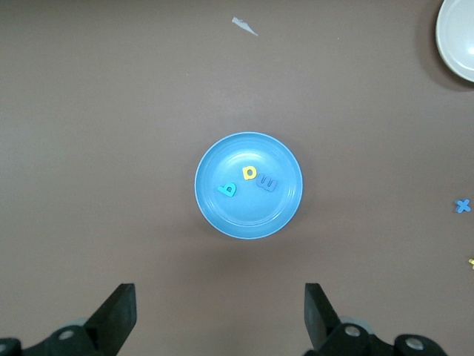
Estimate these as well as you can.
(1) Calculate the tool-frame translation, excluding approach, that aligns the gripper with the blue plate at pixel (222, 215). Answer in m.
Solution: left 0.02 m / down 0.04 m
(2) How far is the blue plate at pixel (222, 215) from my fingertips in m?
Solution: 0.38 m
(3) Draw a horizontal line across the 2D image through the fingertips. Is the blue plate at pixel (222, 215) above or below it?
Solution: above
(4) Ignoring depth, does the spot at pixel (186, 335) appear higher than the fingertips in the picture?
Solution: no
